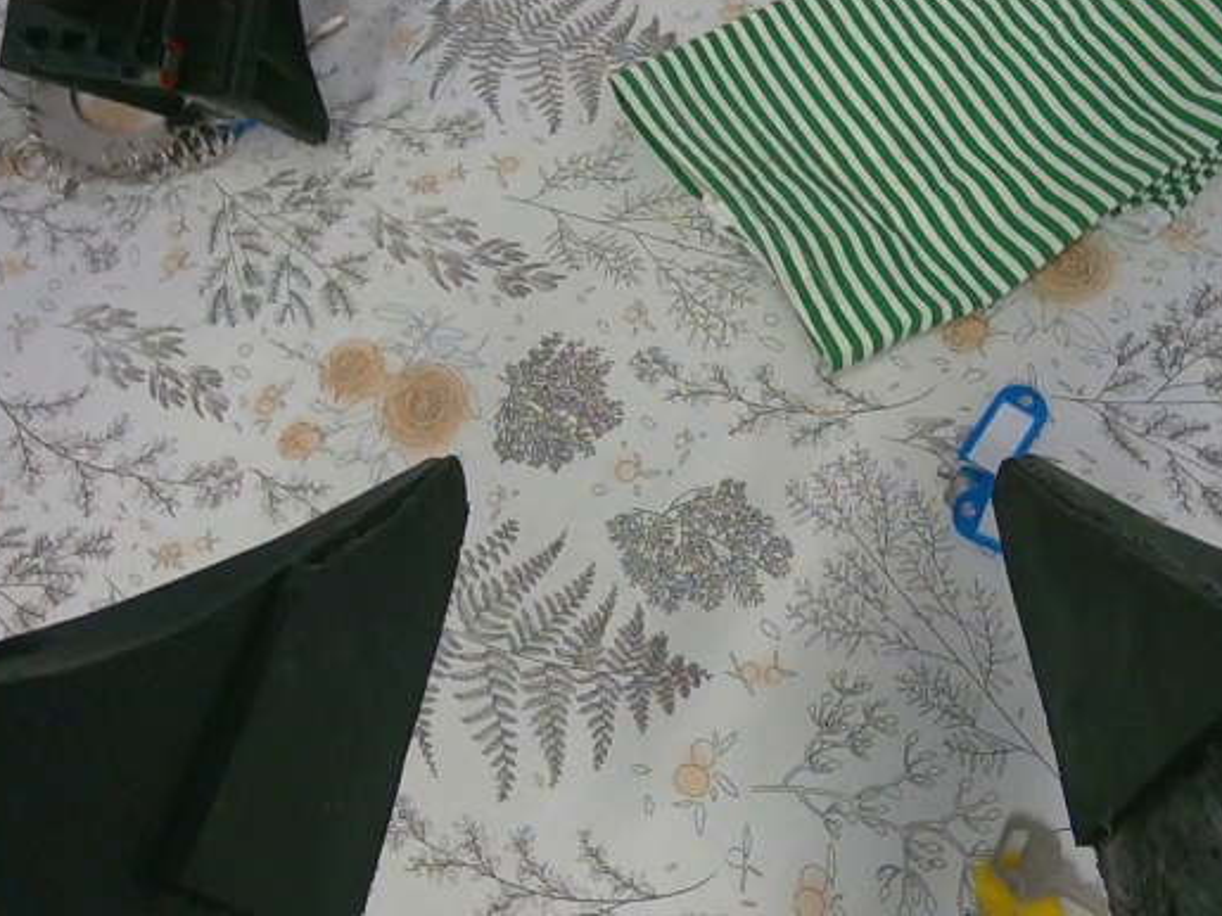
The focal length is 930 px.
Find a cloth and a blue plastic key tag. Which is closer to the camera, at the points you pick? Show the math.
Cloth: at (1042, 62), depth: about 43.8 cm
Blue plastic key tag: at (1004, 435), depth: about 37.7 cm
Comparison: 37.7 < 43.8
Closer: blue plastic key tag
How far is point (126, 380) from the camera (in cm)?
43.1
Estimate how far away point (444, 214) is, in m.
0.449
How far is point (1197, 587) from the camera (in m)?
0.090
